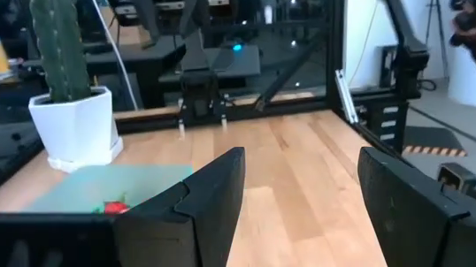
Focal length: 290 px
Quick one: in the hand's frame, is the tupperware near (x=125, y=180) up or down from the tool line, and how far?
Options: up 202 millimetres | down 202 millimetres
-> down 202 millimetres
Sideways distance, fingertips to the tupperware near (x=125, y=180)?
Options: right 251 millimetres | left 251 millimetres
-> left 251 millimetres
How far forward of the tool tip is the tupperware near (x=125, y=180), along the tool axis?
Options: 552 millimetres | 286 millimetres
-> 286 millimetres
